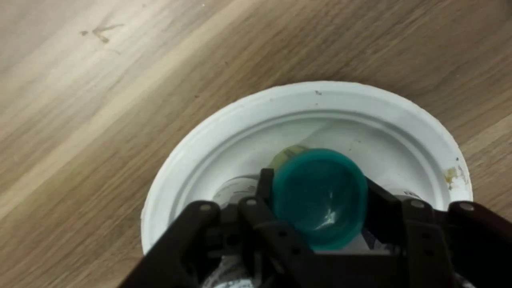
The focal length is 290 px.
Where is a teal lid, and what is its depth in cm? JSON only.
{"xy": [321, 186], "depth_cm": 15.0}
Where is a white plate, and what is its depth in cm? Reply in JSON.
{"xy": [351, 118], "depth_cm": 17.3}
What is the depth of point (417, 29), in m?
0.170
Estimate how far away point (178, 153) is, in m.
0.168
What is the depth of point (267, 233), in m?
0.097
